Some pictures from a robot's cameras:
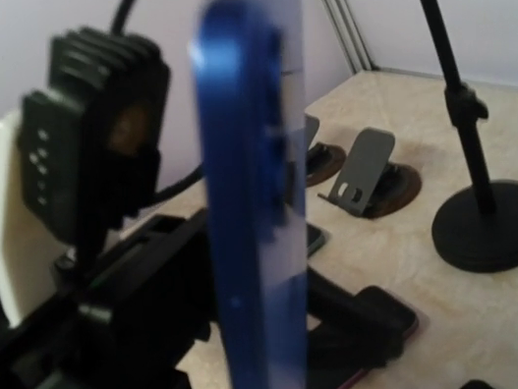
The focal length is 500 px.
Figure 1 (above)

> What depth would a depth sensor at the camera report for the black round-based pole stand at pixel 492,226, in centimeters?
41.5 centimeters
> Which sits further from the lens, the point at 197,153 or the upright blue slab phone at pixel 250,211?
The point at 197,153
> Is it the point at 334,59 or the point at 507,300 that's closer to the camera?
The point at 507,300
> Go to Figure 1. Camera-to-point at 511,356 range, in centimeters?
33.1 centimeters
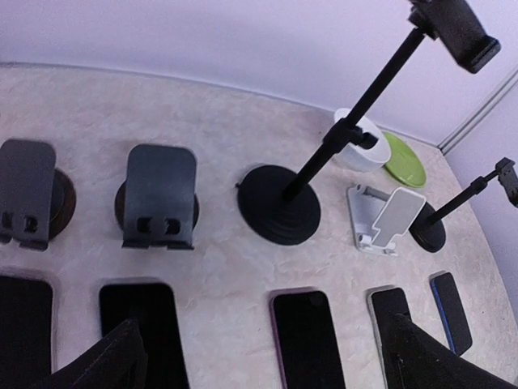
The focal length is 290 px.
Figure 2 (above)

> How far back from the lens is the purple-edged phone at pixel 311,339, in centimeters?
27.0 centimeters
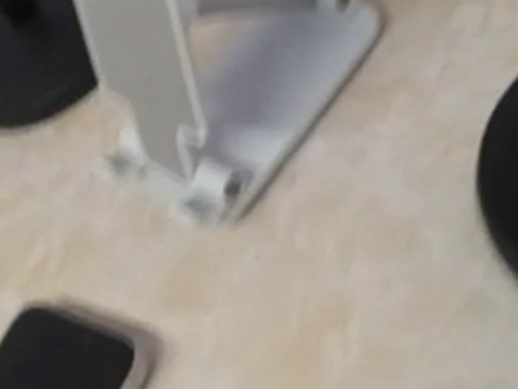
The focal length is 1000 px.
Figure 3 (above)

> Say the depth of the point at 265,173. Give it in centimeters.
37.3 centimeters
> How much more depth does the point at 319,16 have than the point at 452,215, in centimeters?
8.1 centimeters
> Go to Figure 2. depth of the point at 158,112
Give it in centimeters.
37.8 centimeters
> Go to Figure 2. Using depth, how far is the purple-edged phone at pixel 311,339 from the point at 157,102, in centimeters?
37.1 centimeters
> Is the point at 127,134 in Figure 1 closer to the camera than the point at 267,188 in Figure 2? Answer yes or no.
Yes
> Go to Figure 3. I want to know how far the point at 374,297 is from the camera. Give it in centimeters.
32.5 centimeters
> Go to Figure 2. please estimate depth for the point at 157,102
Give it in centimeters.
38.8 centimeters
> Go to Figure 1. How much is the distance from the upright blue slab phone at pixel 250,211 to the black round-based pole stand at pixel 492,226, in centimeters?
40.1 centimeters
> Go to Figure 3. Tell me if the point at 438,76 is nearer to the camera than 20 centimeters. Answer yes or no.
No
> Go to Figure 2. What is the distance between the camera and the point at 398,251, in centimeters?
41.2 centimeters
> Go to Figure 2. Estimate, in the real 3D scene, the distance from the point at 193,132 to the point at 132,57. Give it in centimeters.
18.8 centimeters
